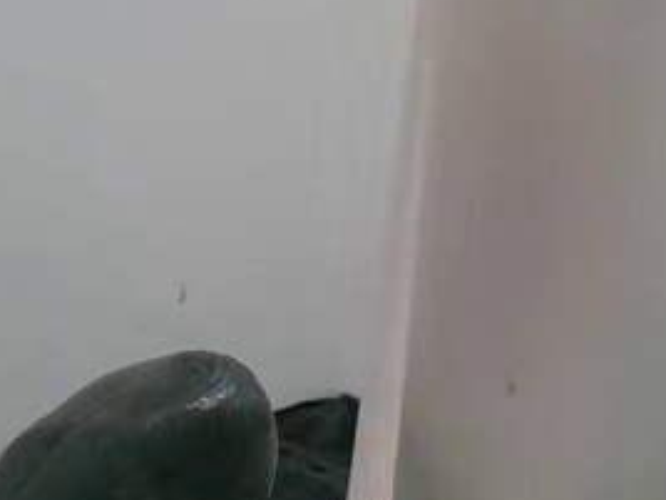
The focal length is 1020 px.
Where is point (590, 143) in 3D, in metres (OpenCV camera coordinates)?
(0.024, -0.010, 0.094)

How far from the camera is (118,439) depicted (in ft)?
0.257

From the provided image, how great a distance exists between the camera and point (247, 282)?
84.3cm

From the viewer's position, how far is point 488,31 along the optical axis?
96mm

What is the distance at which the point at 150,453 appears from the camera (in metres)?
0.078

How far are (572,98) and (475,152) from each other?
0.011 metres

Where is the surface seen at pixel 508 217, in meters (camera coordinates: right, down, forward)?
(0.017, -0.003, 0.097)

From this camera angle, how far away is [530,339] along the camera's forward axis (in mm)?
97

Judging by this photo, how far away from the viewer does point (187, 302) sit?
2.641 feet

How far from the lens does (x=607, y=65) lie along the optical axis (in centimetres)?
9.3

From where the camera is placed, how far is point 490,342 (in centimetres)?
9.9

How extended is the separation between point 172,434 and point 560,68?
0.157 ft

